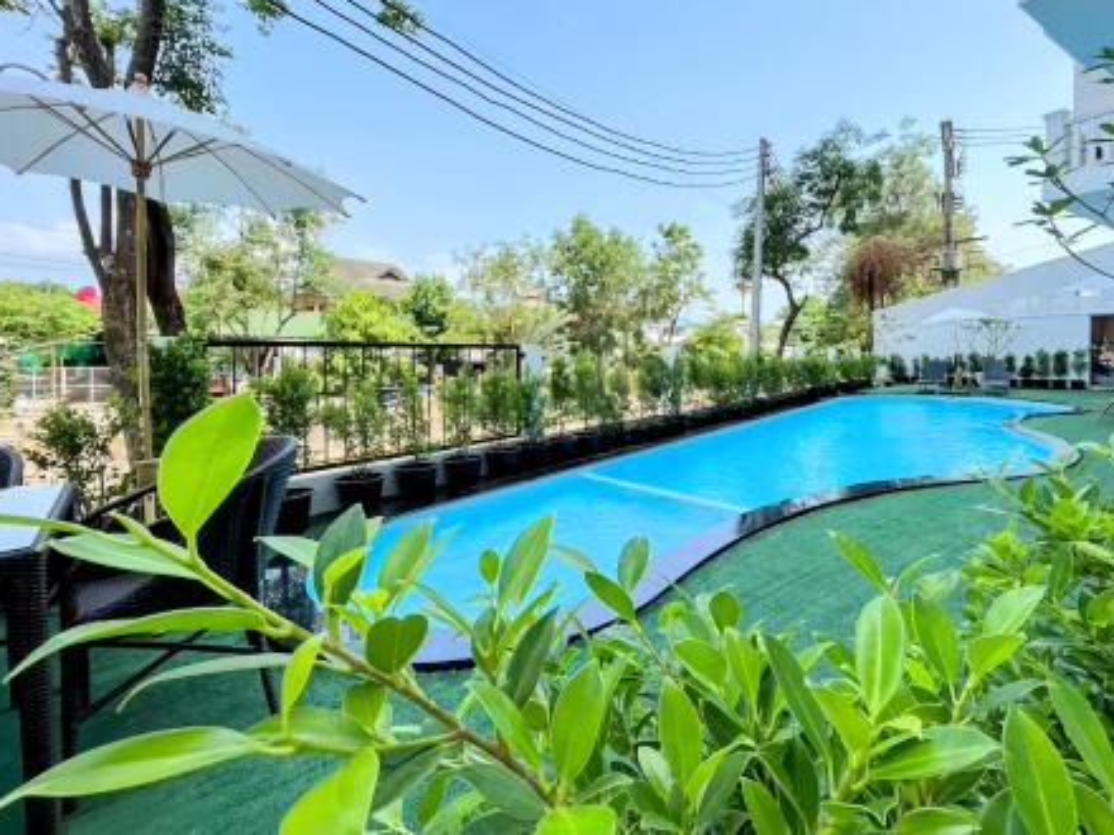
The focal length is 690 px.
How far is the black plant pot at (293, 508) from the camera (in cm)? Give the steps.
Opposite edges: (293, 487), (293, 535)
Physical span ≈ 33.9 cm
Apparent span = 535 − 487 = 48 px
Depth = focal length × physical span ÷ apparent span = 690 × 33.9 ÷ 48 = 487.3 cm
